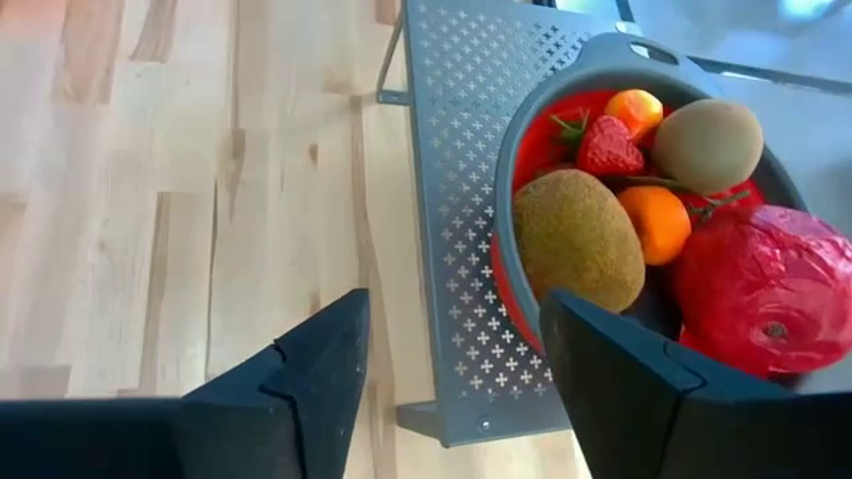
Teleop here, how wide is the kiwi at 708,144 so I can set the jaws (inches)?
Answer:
2.0
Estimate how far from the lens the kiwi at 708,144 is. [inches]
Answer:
8.5
